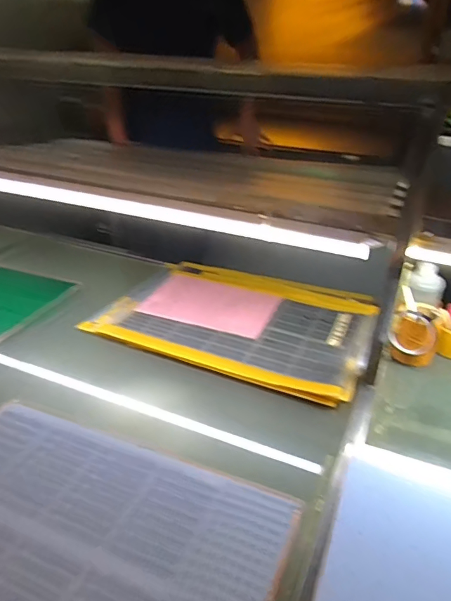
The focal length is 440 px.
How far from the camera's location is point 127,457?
658mm

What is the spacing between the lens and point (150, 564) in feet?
1.70

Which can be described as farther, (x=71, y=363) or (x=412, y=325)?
(x=71, y=363)

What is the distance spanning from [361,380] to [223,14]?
138.7 cm

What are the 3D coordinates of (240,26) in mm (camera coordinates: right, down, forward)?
(55, -949, 1613)

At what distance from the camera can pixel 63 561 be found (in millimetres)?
522

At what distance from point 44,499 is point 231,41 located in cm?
160.4

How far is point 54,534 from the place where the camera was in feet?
1.82

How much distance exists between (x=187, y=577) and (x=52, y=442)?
0.31 meters

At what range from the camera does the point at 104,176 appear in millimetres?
1266

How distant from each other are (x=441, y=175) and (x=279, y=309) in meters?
1.02

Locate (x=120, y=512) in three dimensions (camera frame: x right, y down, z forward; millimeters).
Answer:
(-140, 284, 579)

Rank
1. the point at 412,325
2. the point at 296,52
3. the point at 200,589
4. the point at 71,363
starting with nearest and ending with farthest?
the point at 200,589 → the point at 412,325 → the point at 71,363 → the point at 296,52

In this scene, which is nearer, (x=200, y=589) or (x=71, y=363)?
(x=200, y=589)

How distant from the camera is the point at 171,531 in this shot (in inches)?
21.88

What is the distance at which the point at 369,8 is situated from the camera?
1.72 meters

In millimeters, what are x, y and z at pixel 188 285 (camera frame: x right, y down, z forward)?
(-91, -36, 1110)

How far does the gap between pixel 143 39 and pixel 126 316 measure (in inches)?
45.79

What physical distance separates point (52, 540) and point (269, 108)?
1618 millimetres

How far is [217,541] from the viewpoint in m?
0.55

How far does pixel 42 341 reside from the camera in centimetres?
116.0

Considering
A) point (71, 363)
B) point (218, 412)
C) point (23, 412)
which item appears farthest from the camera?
point (71, 363)

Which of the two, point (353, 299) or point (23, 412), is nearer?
point (23, 412)
